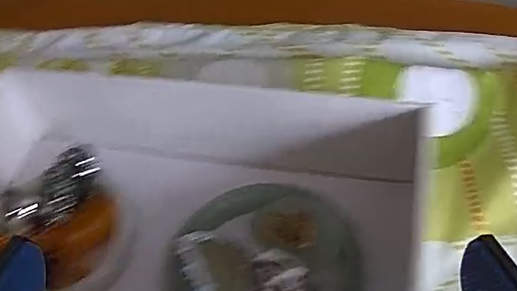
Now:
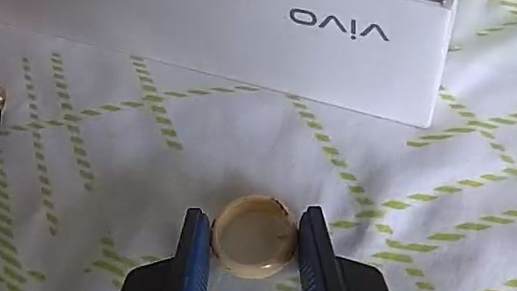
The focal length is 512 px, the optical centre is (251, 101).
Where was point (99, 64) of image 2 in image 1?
out of view
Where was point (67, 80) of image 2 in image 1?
out of view
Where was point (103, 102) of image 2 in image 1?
out of view
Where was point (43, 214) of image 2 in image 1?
out of view
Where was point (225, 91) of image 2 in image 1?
out of view
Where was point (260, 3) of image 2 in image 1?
out of view
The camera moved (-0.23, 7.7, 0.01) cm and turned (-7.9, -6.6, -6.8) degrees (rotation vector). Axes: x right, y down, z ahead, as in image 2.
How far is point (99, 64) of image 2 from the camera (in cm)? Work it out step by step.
Same point in image 1: out of view, so can't triangulate
Depth ≈ 17.9 cm
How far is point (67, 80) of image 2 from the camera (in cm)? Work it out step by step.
Same point in image 1: out of view, so can't triangulate
Depth ≈ 17.6 cm
